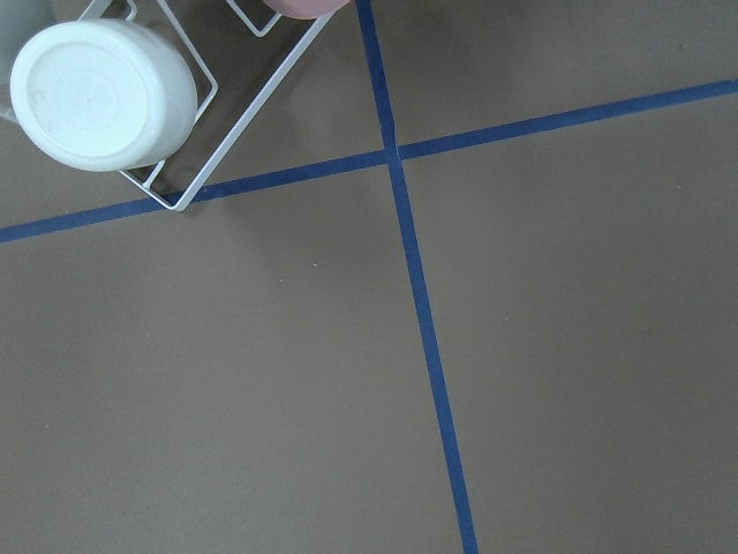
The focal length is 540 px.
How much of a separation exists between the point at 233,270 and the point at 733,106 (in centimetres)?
35.8

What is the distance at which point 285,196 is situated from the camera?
1.213ft

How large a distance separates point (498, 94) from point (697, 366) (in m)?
0.231

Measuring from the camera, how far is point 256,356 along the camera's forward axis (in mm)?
375

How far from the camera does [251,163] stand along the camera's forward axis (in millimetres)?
369

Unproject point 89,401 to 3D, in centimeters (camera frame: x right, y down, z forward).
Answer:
(-19.8, 8.6, 37.9)

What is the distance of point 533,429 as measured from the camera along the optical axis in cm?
37.2

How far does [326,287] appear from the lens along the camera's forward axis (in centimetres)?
37.2

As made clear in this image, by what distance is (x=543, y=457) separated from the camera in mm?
373

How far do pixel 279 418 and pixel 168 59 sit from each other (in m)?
0.240

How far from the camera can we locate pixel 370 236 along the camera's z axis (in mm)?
370

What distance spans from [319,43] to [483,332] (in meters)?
0.227

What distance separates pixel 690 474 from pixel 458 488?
0.161 m

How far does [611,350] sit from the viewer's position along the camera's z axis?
0.369m

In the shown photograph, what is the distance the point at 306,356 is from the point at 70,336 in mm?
167

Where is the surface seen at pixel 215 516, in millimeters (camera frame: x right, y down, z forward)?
(-110, 168, 381)

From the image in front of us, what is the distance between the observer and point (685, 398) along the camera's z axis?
1.209 ft

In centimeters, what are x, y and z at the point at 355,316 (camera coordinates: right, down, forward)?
(-1.0, 2.5, 37.2)
